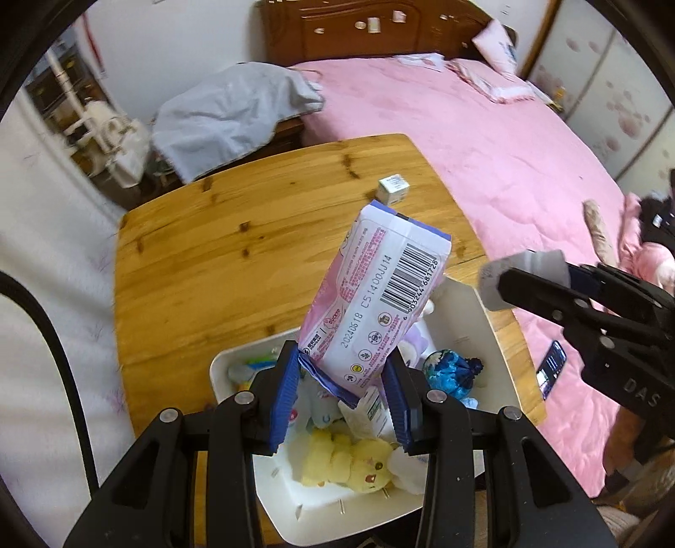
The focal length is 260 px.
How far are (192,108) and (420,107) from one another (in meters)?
0.771

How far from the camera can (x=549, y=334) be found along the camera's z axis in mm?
482

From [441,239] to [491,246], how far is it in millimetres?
554

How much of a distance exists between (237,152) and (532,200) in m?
0.945

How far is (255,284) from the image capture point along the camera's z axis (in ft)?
1.177

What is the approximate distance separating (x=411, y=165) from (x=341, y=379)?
0.466 m

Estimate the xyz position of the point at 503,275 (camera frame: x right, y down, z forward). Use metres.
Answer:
(0.085, -0.004, 0.113)

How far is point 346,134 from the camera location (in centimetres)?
63.6

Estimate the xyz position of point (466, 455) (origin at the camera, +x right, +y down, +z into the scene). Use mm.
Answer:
(33, 45, 50)

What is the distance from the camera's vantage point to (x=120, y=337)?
31.5 cm

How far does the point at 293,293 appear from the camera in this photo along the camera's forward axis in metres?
0.356

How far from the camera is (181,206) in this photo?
15.99 inches

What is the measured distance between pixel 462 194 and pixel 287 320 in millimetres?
540

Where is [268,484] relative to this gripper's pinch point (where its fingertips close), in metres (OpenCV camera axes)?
(-0.080, 0.195, 0.089)

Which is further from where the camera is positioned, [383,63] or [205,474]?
[383,63]

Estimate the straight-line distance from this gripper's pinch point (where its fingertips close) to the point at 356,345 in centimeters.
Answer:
3.2

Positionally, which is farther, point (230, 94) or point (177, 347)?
point (230, 94)

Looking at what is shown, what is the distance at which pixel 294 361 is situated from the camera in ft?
0.340

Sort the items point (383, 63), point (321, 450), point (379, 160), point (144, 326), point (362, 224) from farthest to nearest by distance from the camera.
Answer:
point (383, 63) > point (379, 160) > point (144, 326) > point (321, 450) > point (362, 224)

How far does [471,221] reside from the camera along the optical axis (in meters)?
0.562

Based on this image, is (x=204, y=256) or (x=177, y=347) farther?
(x=204, y=256)

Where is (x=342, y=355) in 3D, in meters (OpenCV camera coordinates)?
(0.002, 0.030, 0.103)

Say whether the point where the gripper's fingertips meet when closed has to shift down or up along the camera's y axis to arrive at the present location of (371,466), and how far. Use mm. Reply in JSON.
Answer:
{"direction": "down", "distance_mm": 167}

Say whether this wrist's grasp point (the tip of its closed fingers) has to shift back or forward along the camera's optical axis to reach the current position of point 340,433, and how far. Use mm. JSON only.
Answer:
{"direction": "forward", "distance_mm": 150}

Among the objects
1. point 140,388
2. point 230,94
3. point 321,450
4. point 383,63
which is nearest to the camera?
point 321,450

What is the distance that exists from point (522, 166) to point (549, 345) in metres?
0.624

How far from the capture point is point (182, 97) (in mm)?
591
